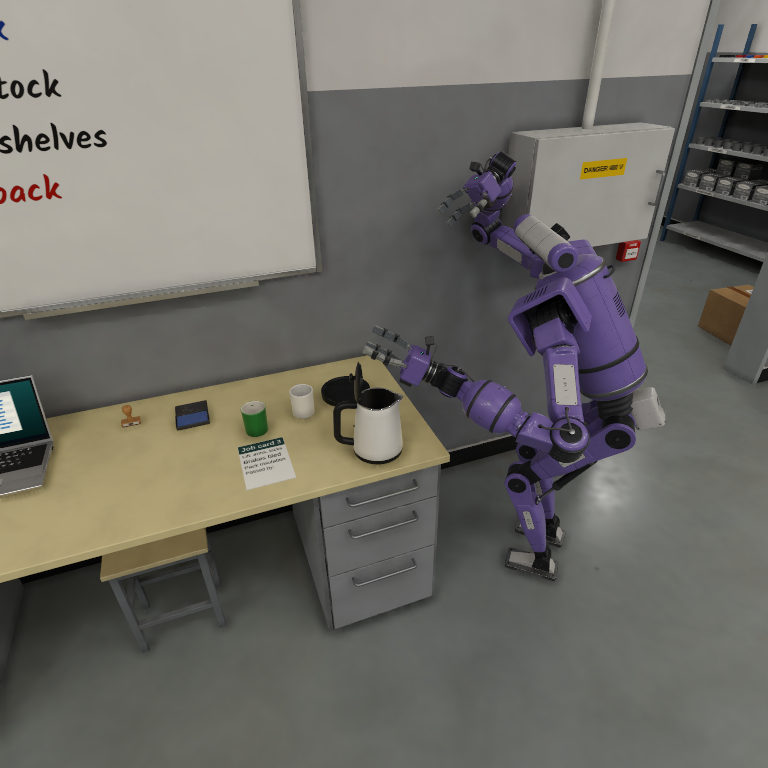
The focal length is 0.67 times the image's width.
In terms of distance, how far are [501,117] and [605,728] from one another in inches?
82.31

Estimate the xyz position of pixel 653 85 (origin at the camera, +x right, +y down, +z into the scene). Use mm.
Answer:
(1046, -1158, 2043)

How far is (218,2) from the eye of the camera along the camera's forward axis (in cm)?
144.2

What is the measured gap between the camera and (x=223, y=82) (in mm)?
1539

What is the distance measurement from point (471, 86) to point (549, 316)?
90.4cm

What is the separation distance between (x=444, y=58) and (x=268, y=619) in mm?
2095

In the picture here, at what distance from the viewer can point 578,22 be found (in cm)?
182.0

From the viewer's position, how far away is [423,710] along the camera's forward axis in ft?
5.698

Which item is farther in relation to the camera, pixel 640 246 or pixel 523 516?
pixel 640 246

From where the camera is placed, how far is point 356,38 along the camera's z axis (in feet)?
5.284

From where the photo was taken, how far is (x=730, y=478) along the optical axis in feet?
8.619

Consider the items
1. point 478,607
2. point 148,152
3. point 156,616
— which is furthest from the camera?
point 478,607

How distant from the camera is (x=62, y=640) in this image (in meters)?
1.964

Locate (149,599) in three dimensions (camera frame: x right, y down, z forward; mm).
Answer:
(-937, 861, 2104)

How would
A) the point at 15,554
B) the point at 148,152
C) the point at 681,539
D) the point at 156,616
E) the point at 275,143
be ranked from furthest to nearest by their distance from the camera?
the point at 681,539
the point at 156,616
the point at 275,143
the point at 148,152
the point at 15,554

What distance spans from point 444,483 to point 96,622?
1589mm

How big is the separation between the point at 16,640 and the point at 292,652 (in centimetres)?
104.3

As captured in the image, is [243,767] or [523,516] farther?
[523,516]

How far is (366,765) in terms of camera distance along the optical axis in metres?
1.607

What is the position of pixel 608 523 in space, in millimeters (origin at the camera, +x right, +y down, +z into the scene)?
(1021, 635, 2396)

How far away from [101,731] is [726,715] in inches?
79.68

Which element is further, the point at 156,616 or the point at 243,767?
the point at 156,616

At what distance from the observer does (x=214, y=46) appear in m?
1.488
